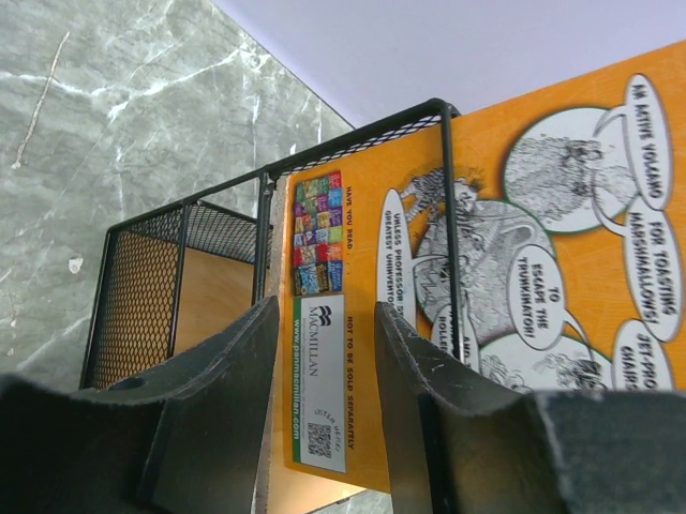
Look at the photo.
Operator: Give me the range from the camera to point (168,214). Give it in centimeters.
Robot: 24.0
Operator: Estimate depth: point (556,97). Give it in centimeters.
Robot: 11.8
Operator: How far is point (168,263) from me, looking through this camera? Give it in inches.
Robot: 9.2
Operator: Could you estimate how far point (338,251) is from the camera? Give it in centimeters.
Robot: 16.4
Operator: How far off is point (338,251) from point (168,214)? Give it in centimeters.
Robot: 12.6
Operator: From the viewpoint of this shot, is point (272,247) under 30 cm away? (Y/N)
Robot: Y
